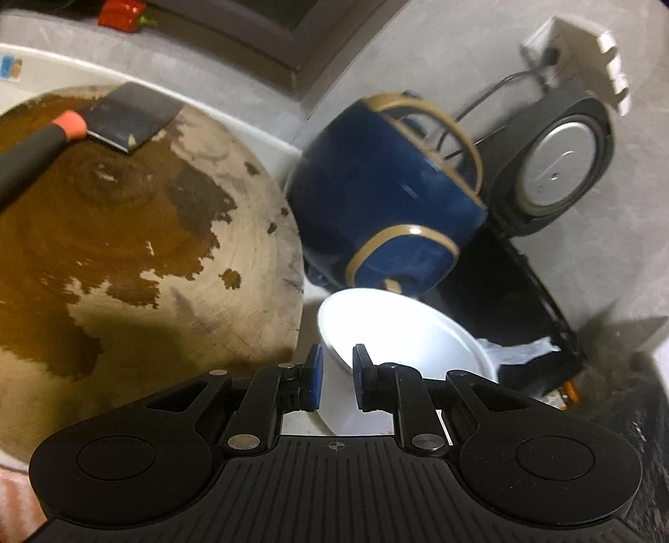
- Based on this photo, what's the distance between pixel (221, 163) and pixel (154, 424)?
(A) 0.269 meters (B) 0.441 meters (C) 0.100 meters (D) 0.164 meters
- (A)
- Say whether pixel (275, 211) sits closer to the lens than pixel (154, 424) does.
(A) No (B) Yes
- (A)
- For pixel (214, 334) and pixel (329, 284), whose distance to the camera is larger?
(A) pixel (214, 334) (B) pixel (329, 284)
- (B)
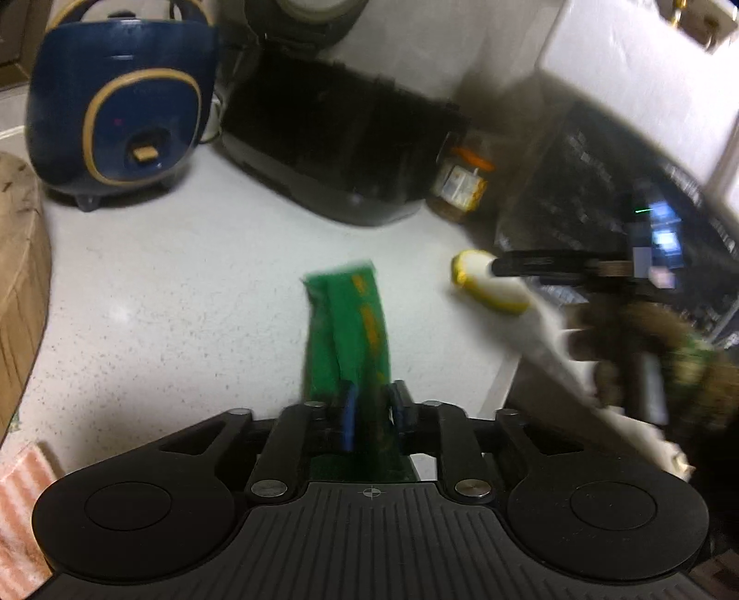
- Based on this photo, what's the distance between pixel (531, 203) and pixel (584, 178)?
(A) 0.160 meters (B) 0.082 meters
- (B)
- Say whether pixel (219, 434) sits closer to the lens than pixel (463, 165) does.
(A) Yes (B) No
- (A)
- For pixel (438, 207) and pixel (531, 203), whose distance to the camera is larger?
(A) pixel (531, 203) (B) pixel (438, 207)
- (B)
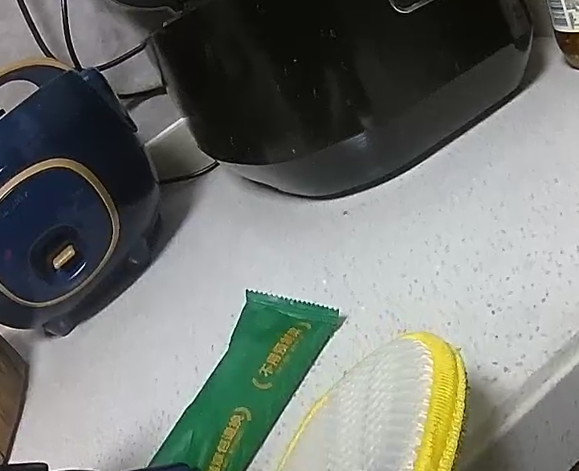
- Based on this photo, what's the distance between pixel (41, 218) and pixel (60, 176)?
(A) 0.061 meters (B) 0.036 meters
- (B)
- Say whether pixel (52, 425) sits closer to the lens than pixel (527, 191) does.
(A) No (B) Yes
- (A)
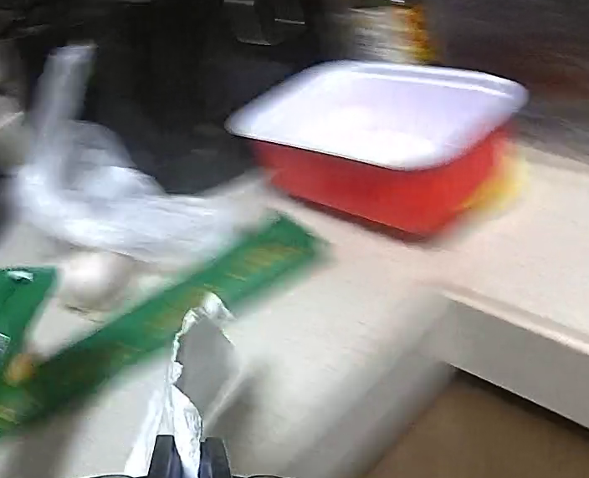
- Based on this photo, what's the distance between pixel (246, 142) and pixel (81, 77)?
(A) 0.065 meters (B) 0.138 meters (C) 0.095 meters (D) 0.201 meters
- (B)
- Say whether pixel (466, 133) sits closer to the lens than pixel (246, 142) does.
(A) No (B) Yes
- (B)
